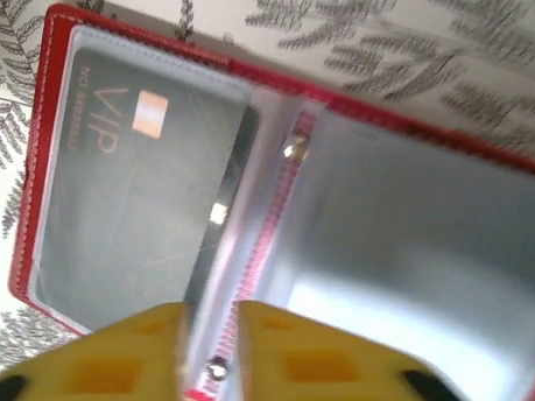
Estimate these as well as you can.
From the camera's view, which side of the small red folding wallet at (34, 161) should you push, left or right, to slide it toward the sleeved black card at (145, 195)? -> Left.
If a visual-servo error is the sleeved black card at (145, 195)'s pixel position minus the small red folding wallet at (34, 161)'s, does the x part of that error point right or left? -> Right.
